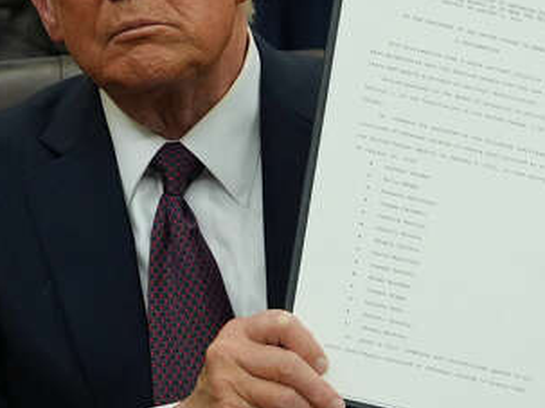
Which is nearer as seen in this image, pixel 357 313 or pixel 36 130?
pixel 357 313

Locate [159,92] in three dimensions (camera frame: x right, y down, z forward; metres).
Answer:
(-0.11, -0.11, 1.87)

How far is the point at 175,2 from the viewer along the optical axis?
6.03 ft

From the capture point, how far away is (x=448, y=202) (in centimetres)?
153

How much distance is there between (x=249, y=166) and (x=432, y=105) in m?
0.37

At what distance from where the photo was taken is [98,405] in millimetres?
1786

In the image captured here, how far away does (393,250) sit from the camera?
1521mm

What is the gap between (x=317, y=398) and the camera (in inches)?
57.8

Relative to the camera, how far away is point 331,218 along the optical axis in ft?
4.99

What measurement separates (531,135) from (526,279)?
122 mm

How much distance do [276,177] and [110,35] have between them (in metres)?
0.21

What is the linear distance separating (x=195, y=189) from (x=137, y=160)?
0.07 metres

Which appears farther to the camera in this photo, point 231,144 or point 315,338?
point 231,144

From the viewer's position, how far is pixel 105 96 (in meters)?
1.94

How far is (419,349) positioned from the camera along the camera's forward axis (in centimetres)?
151

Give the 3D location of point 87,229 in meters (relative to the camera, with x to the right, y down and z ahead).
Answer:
(-0.18, 0.02, 1.82)

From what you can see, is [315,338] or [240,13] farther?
[240,13]

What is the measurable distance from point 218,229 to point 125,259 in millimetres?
100

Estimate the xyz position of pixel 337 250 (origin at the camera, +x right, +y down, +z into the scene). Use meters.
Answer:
(0.05, 0.04, 1.51)

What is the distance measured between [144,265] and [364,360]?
39cm

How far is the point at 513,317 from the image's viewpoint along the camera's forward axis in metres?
1.52
